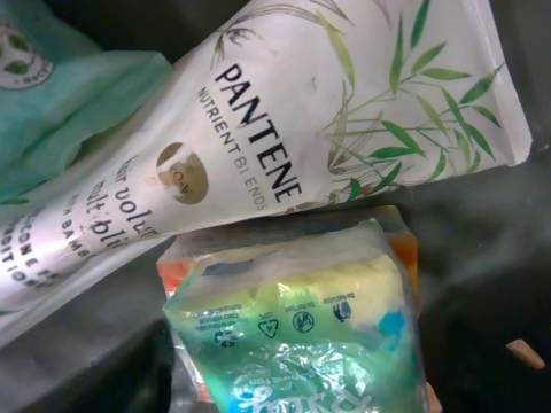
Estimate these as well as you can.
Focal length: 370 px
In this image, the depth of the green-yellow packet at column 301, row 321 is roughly 0.07 m.
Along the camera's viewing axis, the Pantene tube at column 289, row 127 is 0.07 m out.
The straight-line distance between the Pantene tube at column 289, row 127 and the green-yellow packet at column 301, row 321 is 0.04 m.
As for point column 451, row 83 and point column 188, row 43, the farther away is point column 188, row 43.
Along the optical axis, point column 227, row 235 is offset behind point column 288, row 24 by 0.03 m.
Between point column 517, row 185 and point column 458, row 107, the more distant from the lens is point column 517, row 185.
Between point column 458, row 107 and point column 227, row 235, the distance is 0.07 m.
